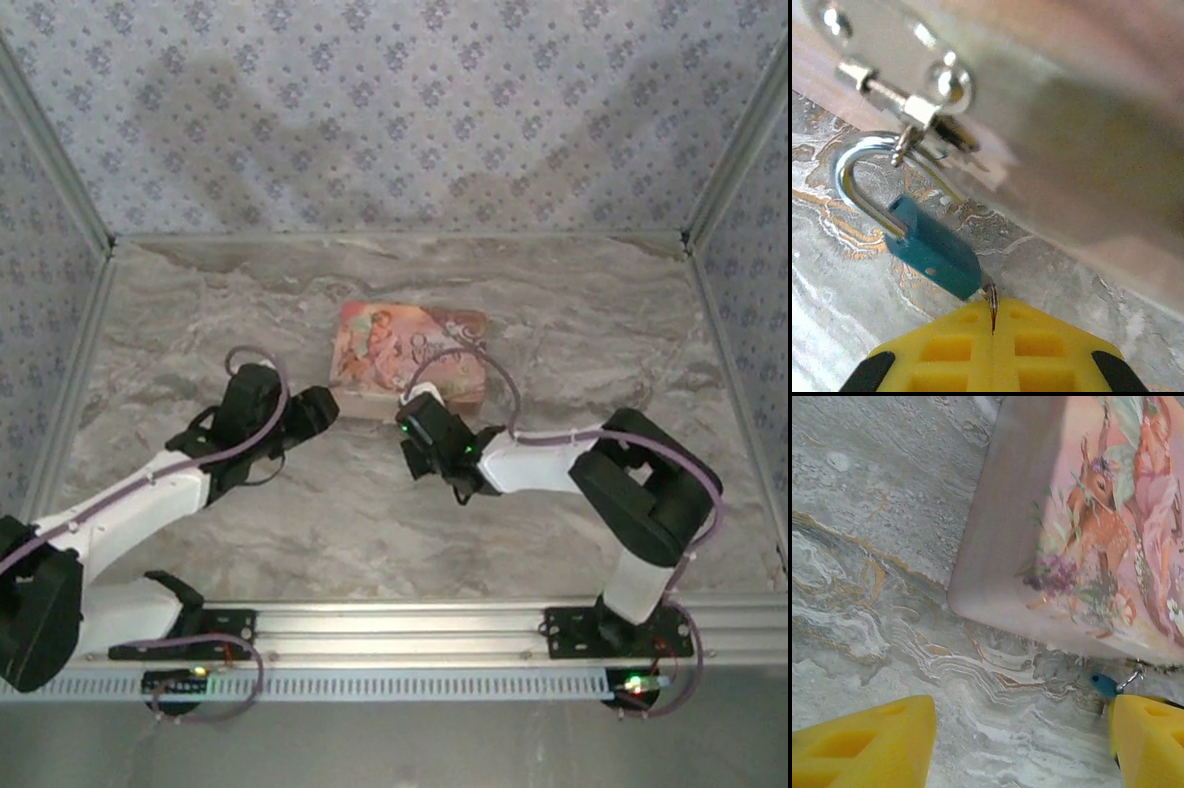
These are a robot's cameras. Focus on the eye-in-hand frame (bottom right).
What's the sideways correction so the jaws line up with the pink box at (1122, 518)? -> right: 5.0 cm
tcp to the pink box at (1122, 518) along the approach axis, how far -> 9.6 cm
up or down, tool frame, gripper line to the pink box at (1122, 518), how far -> up: 3.5 cm
